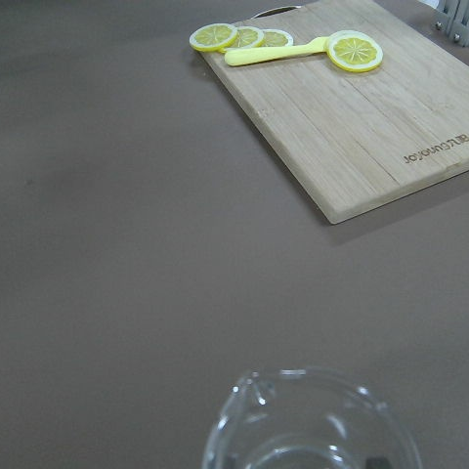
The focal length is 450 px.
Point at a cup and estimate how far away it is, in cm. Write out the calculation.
Location: (310, 417)
Endpoints: (219, 418), (395, 418)
Apparent span = 395 - 219 = 176 px
Real span ~ 10.7 cm
Depth = focal length * real span / apparent span = 450 * 10.7 / 176 = 27.4 cm
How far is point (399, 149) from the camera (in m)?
0.40
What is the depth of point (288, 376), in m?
0.29
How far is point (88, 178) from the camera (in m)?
0.42
